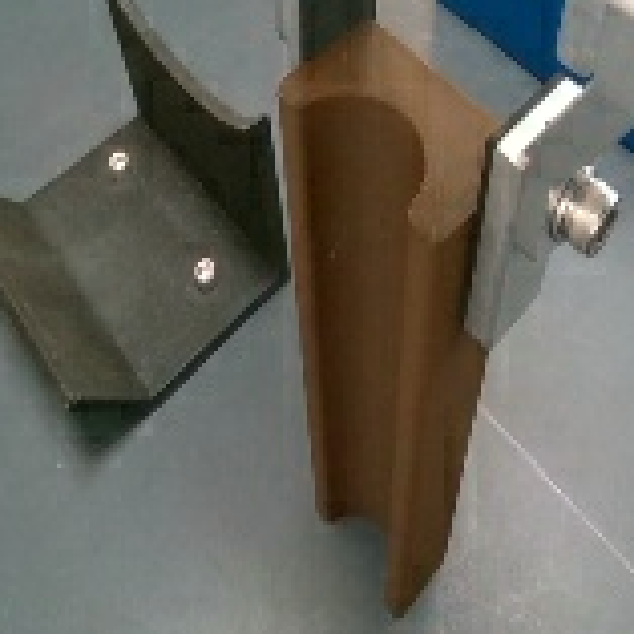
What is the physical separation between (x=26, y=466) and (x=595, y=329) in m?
0.253

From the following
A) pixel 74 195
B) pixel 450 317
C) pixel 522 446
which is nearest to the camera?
pixel 450 317

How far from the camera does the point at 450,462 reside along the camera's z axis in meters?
0.180

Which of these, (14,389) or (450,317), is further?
(14,389)

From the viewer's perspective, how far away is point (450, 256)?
0.116 m

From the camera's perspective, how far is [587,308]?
0.286 m

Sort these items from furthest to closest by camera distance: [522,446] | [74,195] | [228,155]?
[74,195] > [228,155] > [522,446]

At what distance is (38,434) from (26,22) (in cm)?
23.0

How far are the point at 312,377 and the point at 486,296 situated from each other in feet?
0.275

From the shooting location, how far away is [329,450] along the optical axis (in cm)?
22.4

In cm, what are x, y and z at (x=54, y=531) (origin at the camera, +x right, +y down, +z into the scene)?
(-10.4, 6.4, 25.9)

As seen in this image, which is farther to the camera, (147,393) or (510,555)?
(147,393)

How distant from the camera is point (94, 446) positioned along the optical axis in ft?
0.901

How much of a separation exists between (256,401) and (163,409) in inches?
1.58

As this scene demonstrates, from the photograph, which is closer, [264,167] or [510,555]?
[510,555]

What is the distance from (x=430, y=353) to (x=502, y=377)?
156 mm

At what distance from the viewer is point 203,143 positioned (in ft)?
0.975

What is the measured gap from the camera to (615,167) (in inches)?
12.77

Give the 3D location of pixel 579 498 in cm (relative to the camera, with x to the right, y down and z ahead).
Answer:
(10.6, 5.5, 24.6)

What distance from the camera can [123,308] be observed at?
297mm

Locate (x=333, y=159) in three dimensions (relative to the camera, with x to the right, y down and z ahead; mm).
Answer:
(4, -27, 145)

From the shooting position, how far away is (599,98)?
0.096 m

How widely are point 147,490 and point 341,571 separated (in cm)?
8.4
